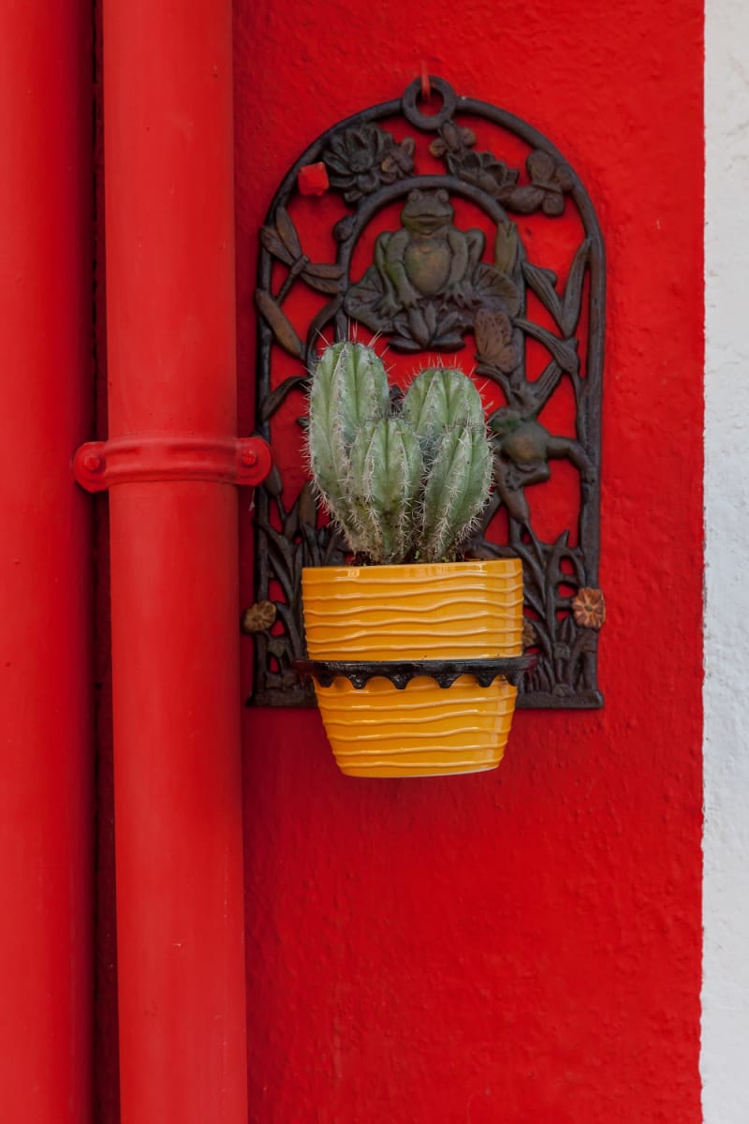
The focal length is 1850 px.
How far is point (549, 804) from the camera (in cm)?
112.4
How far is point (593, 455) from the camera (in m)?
1.127
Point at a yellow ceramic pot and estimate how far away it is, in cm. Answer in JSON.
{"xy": [415, 633], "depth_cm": 100.4}
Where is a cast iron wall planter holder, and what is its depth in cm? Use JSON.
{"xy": [446, 320], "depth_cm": 113.3}
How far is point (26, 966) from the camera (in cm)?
106.2
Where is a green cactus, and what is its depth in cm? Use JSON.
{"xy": [398, 455], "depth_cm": 98.5}
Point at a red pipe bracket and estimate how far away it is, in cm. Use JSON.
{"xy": [172, 461], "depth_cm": 106.6}
